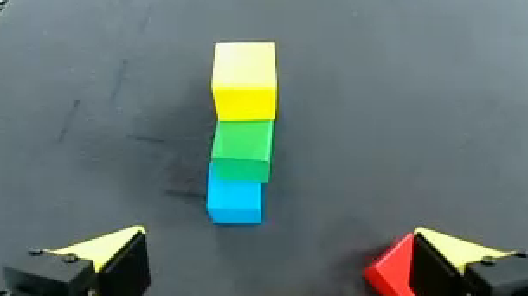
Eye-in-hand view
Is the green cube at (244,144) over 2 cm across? yes
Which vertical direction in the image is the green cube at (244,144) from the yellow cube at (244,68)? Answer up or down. down
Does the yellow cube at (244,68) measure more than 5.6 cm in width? no
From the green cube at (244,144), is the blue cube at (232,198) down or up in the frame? down
